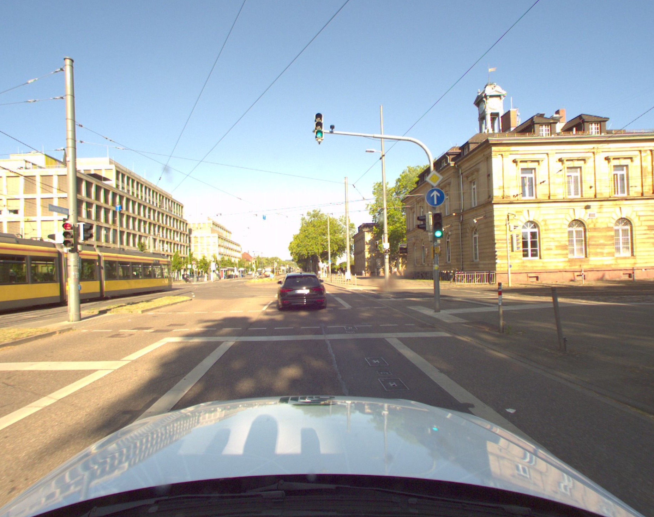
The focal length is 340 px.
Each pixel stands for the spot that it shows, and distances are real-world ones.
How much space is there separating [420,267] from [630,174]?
746 inches

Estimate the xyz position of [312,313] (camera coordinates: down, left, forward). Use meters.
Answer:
(1.88, 0.56, 11.64)

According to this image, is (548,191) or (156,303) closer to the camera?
(156,303)

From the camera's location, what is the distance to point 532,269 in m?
25.8

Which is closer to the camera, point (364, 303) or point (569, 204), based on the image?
point (364, 303)

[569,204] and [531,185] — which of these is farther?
[531,185]

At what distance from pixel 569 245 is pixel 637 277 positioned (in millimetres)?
5232

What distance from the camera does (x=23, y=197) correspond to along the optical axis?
52.8 metres

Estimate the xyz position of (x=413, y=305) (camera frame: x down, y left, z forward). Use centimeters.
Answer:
(178, -327, 1340)

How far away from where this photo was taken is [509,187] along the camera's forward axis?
2590 centimetres

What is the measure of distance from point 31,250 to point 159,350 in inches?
521

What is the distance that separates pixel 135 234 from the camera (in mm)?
75080

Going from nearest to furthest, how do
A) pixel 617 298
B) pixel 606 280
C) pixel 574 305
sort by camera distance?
pixel 574 305 < pixel 617 298 < pixel 606 280

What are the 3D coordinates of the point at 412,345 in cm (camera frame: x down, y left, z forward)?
(169, -163, 683)

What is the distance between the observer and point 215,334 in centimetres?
820

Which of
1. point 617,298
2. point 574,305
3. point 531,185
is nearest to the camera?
point 574,305

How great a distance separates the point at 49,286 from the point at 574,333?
20.4 metres

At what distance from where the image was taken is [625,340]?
21.7 ft

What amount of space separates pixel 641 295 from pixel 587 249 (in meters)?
13.4

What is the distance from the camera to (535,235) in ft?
95.2

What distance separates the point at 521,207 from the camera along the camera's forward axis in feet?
85.0

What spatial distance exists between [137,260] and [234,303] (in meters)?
13.4

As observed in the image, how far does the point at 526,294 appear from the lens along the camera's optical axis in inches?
649
